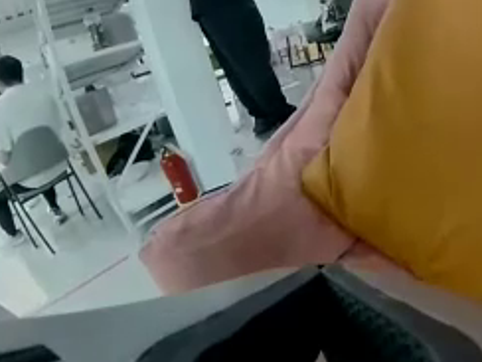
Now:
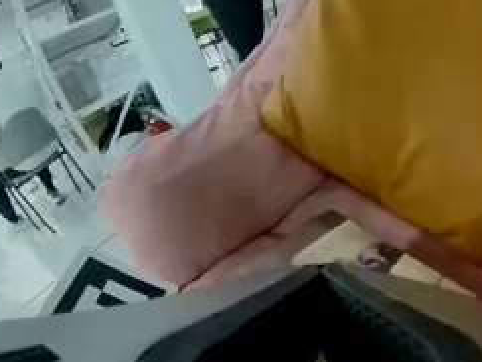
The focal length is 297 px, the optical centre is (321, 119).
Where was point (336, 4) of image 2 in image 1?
[384, 89]
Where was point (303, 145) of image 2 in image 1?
[343, 215]
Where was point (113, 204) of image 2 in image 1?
[159, 260]
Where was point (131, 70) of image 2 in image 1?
[148, 100]
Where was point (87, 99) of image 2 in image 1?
[103, 126]
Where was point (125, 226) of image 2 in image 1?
[169, 281]
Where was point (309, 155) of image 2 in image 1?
[348, 225]
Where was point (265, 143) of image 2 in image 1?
[305, 209]
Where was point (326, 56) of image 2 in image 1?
[373, 138]
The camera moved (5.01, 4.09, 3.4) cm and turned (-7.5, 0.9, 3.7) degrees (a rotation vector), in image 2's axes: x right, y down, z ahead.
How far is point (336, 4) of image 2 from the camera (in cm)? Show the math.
Match in image 1: (384, 89)
Lens distortion: small
Corrected for the turn = (384, 89) rotated by (7.5, -0.9, -3.7) degrees = (377, 45)
Disparity in x = 377 - 336 = 41 px
Pixels from centre = 377 - 321 = 56 px
Depth = (focal length * move right - pixels from centre * move ahead) / disparity = (297 * 5.01 - 56 * 3.4) / 41 = (1487.97 - 190.4) / 41 = 1297.57 / 41 = 31.6 cm
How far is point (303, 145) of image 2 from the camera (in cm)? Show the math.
Match in image 1: (343, 215)
Lens distortion: small
Corrected for the turn = (343, 215) rotated by (7.5, -0.9, -3.7) degrees = (342, 172)
Disparity in x = 342 - 303 = 39 px
Pixels from centre = 342 - 321 = 21 px
Depth = (focal length * move right - pixels from centre * move ahead) / disparity = (297 * 5.01 - 21 * 3.4) / 39 = (1487.97 - 71.4) / 39 = 1416.57 / 39 = 36.3 cm
